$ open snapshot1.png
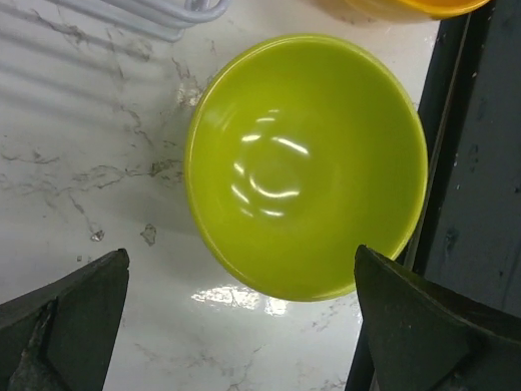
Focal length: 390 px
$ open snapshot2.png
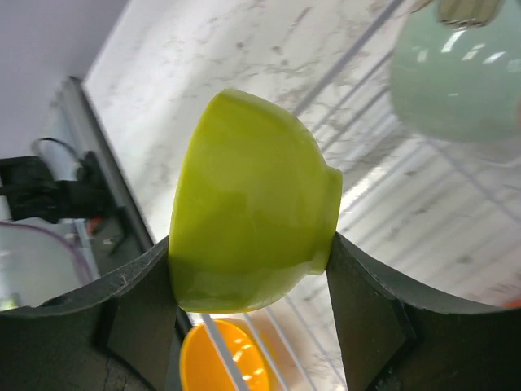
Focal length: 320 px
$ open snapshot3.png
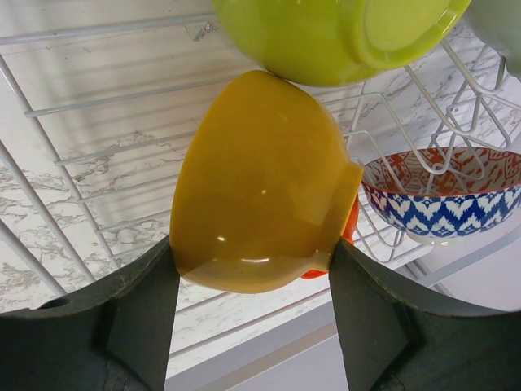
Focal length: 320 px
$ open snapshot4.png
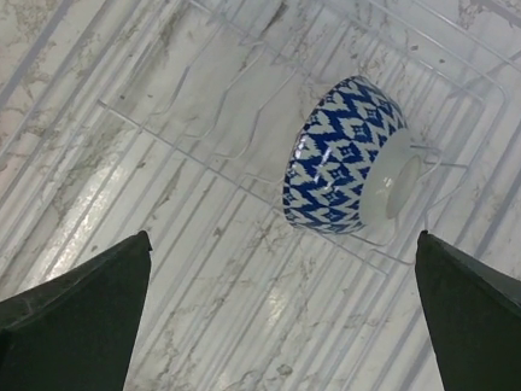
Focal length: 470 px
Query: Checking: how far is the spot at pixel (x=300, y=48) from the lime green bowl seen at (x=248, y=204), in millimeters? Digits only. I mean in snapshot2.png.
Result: 303
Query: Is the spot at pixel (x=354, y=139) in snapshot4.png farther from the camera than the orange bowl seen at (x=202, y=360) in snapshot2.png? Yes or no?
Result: No
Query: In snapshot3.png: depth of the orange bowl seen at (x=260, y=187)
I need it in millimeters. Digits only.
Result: 115
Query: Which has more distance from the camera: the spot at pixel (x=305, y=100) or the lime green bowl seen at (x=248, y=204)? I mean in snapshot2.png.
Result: spot at pixel (x=305, y=100)
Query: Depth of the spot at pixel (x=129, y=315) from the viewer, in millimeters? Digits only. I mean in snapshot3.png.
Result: 82
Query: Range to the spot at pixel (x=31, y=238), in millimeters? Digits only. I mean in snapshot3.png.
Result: 208
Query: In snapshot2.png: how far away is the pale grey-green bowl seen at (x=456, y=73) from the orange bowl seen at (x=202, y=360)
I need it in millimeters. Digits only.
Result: 346
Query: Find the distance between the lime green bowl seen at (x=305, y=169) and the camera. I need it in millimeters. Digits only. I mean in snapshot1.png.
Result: 208
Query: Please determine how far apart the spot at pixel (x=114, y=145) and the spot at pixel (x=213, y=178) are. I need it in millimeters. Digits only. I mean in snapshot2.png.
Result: 509
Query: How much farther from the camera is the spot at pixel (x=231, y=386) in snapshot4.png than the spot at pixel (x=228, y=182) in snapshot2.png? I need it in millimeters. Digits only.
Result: 285
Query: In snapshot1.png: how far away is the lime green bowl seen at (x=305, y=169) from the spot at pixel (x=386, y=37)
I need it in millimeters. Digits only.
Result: 103
